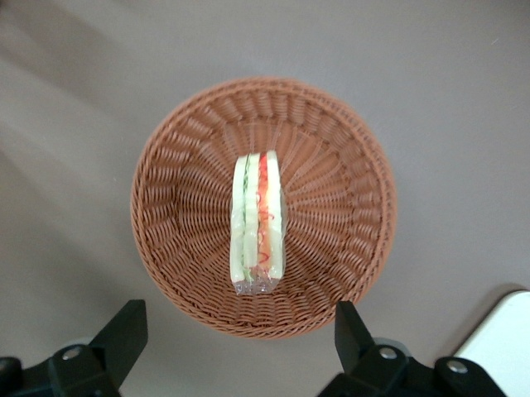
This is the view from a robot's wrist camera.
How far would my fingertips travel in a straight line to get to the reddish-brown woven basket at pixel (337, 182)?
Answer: 25.6 centimetres
